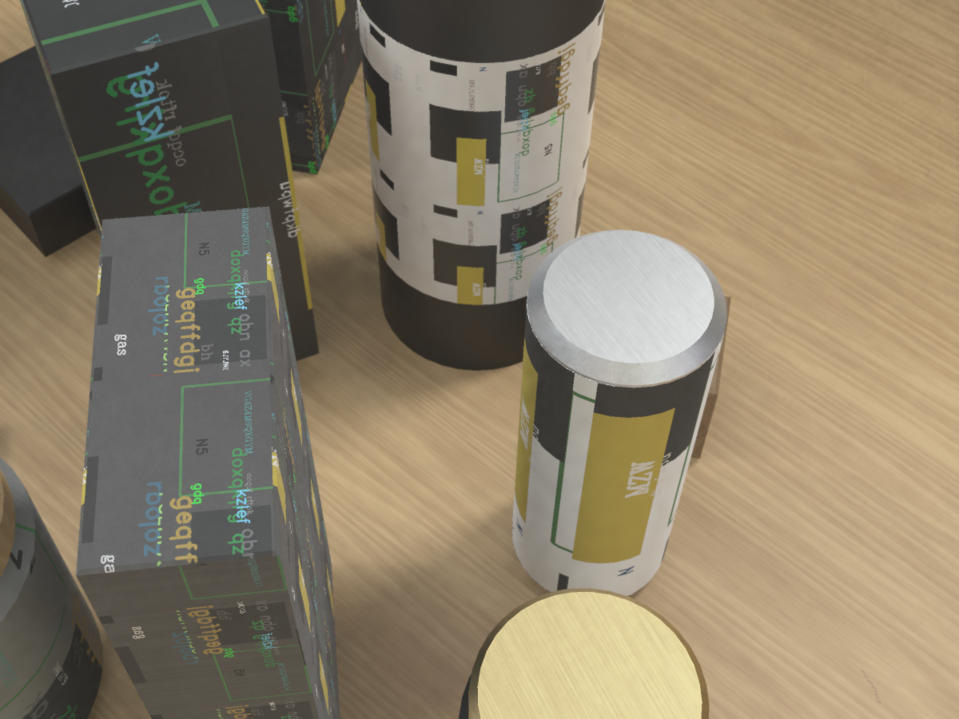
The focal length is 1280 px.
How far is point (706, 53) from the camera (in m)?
0.597
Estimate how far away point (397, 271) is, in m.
0.461
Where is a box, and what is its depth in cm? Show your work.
Position in the image: (177, 117)
Edges: (85, 191), (290, 160)
Size in the image = √((290 - 85)² + (191 - 160)²) = 207 px
Actual size ≈ 6.4 cm
Distance = focal length · actual size / size in the image = 1280 · 6.4 / 207 = 39.6 cm
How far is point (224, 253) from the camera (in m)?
0.286
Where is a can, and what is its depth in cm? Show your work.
Position in the image: (610, 406)
Edges: (520, 406), (701, 418)
Size in the image = √((701 - 520)² + (418 - 406)²) = 181 px
Actual size ≈ 5.1 cm
Distance = focal length · actual size / size in the image = 1280 · 5.1 / 181 = 36.1 cm
